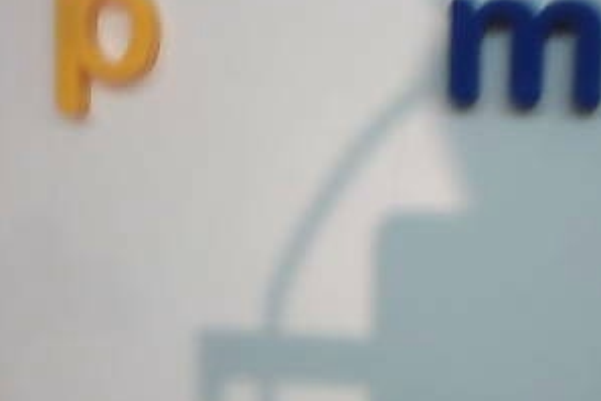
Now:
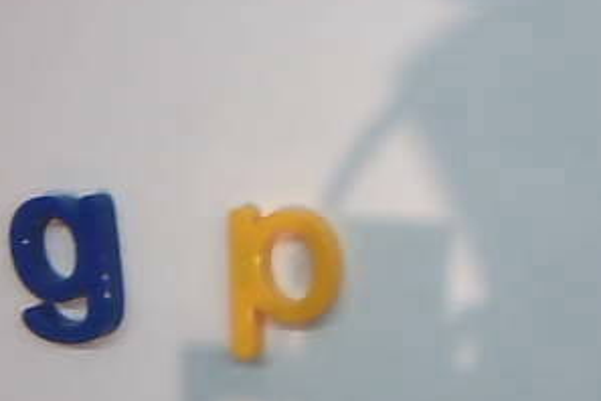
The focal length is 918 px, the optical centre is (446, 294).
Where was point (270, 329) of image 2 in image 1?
[94, 87]
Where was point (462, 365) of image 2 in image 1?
[265, 124]
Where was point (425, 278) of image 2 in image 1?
[234, 42]
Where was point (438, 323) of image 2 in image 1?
[244, 84]
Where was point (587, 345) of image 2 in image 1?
[374, 105]
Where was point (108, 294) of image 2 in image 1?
out of view
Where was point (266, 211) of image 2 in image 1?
out of view
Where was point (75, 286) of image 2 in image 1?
out of view
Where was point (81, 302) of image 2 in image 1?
out of view
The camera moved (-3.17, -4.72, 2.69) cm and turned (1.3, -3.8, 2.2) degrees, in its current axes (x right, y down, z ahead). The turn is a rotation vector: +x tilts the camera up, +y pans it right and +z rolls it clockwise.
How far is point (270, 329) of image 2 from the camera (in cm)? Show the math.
In image 1: (94, 87)
Lens distortion: small
Corrected for the turn = (94, 87) rotated by (-1.3, 3.8, -2.2) degrees = (157, 125)
Shift in y = 125 - 329 = -204 px
Pixels from centre = 125 - 294 = -169 px
Depth = (focal length · move down - pixels from centre · move ahead) / shift = (918 · (-4.72) - (-169) · 2.69) / (-204) = (-4332.96 - (-454.61)) / (-204) = -3878.35 / (-204) = 19.0 cm
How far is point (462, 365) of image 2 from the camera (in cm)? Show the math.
In image 1: (265, 124)
Lens distortion: small
Corrected for the turn = (265, 124) rotated by (-1.3, 3.8, -2.2) degrees = (322, 153)
Shift in y = 153 - 365 = -212 px
Pixels from centre = 153 - 294 = -141 px
Depth = (focal length · move down - pixels from centre · move ahead) / shift = (918 · (-4.72) - (-141) · 2.69) / (-212) = (-4332.96 - (-379.29)) / (-212) = -3953.67 / (-212) = 18.6 cm
